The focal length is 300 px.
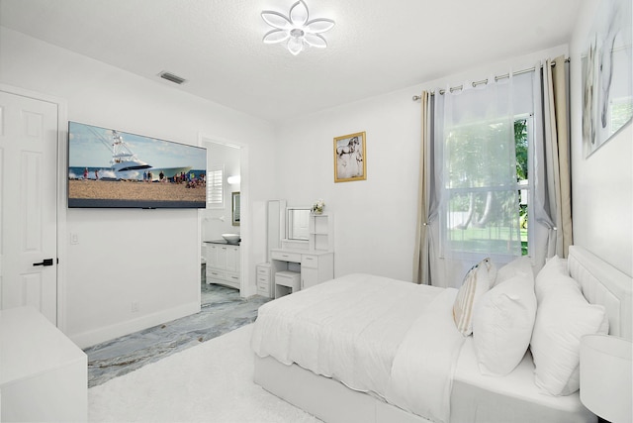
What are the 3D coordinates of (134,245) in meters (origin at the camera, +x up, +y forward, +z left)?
(-0.37, 3.36, 2.03)

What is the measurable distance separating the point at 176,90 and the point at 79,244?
206 centimetres

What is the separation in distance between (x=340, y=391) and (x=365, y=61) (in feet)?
9.60

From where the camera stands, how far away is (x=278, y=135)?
517cm

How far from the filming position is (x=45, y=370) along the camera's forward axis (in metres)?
1.44

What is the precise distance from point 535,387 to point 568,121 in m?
2.51

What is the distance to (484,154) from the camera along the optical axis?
3.08 m

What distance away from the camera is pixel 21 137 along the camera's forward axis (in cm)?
258

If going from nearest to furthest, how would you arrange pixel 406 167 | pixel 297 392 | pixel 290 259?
pixel 297 392
pixel 406 167
pixel 290 259

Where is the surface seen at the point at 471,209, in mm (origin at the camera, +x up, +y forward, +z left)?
(21, 3176, -1622)

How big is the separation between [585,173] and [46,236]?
14.3 ft

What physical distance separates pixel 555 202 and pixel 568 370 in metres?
2.09

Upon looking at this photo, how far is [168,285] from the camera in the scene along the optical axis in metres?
3.68

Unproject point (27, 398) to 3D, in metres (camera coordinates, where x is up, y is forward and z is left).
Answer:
(-0.85, 1.38, 1.32)

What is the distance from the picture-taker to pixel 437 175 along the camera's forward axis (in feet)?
11.1

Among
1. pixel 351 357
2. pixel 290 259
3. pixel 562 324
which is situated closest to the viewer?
pixel 562 324

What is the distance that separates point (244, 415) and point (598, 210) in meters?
2.46

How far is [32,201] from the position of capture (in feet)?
8.68

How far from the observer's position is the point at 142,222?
135 inches

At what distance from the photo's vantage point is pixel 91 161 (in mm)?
2916

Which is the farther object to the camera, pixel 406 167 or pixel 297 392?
pixel 406 167

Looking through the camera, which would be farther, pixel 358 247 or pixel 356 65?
pixel 358 247
